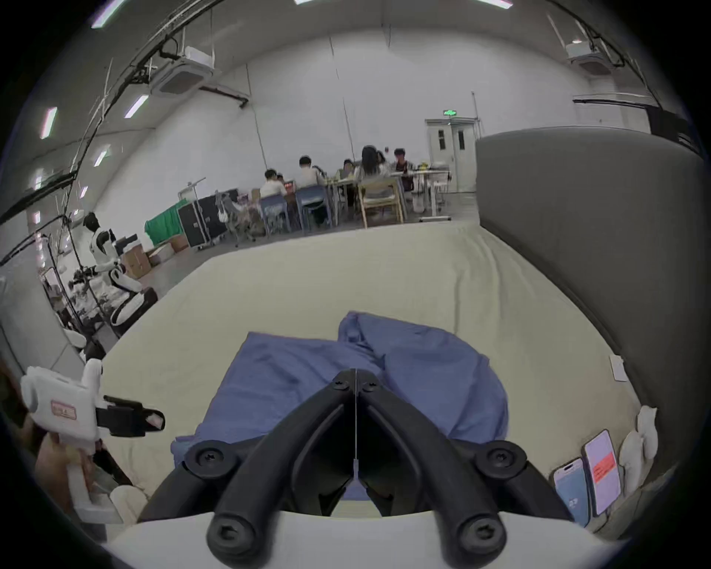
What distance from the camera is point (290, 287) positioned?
2.530ft

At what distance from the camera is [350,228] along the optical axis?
129.32 inches

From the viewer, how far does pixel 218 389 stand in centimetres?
39.0

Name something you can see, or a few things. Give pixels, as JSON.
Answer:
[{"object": "grey padded panel", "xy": [601, 239]}]

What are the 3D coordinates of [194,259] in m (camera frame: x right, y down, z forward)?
(-3.696, -0.586, 3.930)

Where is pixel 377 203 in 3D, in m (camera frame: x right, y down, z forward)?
(0.302, -1.123, 2.764)

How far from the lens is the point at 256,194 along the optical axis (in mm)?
3823

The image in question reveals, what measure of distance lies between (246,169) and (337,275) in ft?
21.122

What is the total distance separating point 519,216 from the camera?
65.5cm

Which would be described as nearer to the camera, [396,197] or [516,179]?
[516,179]

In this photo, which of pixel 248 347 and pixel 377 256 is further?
pixel 377 256

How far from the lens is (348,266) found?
838 millimetres

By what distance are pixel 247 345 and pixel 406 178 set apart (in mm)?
4028

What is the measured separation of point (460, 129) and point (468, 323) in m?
6.361

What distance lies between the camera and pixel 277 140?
4742mm

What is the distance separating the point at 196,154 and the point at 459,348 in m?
8.401

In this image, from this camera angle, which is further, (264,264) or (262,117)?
(262,117)

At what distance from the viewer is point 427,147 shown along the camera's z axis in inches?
182.49
